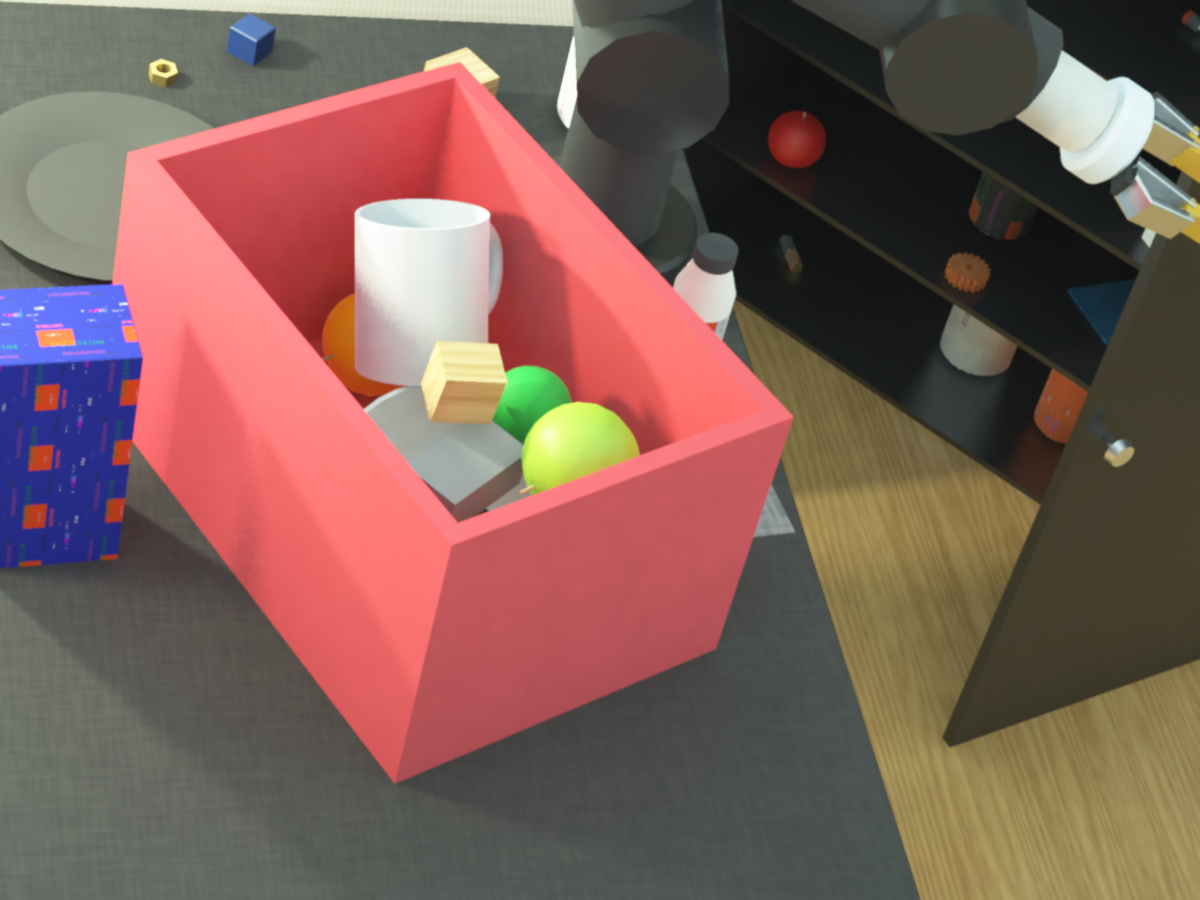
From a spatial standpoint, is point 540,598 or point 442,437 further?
point 442,437

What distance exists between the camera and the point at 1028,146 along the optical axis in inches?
126.80

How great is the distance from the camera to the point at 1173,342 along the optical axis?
8.983ft

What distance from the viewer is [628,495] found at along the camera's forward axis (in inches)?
73.99

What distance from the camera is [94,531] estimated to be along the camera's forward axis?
2.011 m

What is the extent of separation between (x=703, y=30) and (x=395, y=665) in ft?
1.782

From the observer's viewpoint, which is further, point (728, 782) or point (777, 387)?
point (777, 387)

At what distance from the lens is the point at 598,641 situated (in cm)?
198.1

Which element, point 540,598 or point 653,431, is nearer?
point 540,598

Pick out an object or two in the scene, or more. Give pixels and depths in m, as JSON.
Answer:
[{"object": "nut", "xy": [163, 73], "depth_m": 2.389}]

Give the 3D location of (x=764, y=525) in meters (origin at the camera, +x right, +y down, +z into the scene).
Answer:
(0.116, 0.053, 2.179)

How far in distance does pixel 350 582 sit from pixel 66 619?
0.205m

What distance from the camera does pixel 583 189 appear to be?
2.278 metres

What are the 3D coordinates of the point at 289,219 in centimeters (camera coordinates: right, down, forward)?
(-21.2, -15.7, 211.0)

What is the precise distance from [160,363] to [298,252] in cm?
14.9

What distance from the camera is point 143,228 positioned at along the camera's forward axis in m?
2.004

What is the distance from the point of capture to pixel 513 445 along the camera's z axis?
6.495 feet

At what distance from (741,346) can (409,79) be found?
36.0 centimetres
